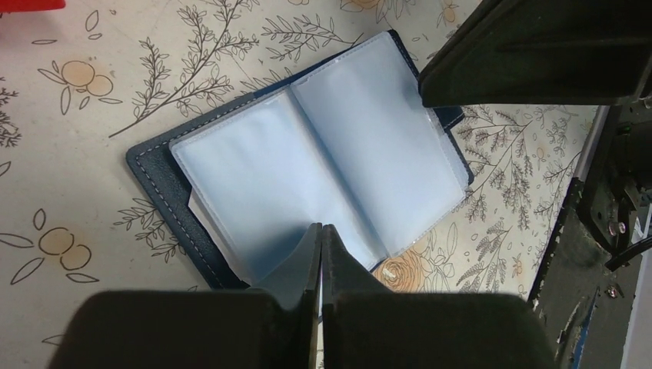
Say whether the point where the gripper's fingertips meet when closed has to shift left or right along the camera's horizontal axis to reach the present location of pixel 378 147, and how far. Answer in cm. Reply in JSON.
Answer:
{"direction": "right", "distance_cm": 2.8}

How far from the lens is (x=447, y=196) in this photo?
181 mm

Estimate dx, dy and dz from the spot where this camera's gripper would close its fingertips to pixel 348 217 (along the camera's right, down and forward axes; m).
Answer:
(0.012, -0.005, 0.008)

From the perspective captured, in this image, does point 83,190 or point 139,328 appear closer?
point 139,328

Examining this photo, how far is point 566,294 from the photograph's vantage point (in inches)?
9.84

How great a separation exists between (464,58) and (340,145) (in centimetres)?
6.4

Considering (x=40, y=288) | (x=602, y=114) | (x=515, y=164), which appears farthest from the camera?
(x=602, y=114)

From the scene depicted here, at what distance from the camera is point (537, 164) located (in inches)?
10.12

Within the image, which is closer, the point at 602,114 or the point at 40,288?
the point at 40,288

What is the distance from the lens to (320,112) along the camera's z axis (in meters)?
0.154

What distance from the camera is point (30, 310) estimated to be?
10.6 centimetres

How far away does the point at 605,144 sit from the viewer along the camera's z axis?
301 mm

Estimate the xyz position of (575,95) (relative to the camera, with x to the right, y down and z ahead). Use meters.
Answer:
(0.102, -0.038, 0.134)

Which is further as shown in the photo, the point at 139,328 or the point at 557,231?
the point at 557,231

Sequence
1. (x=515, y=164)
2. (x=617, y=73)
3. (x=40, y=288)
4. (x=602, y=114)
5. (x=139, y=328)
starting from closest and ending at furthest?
1. (x=139, y=328)
2. (x=40, y=288)
3. (x=617, y=73)
4. (x=515, y=164)
5. (x=602, y=114)

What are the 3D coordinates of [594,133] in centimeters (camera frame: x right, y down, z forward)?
(25.1, -5.1, 30.7)

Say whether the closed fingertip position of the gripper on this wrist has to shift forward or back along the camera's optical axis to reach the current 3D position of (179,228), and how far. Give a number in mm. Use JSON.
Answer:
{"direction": "back", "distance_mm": 22}

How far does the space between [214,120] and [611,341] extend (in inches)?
13.62

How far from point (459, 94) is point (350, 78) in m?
0.052

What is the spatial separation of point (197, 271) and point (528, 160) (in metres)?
0.245

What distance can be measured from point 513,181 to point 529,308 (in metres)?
0.237

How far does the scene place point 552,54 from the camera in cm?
13.0

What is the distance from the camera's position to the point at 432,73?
0.148 metres

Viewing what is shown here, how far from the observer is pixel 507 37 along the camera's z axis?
0.129 metres

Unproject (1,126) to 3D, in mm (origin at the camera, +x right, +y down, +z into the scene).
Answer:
(-108, -20, 108)

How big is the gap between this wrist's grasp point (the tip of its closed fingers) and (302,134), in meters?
0.044
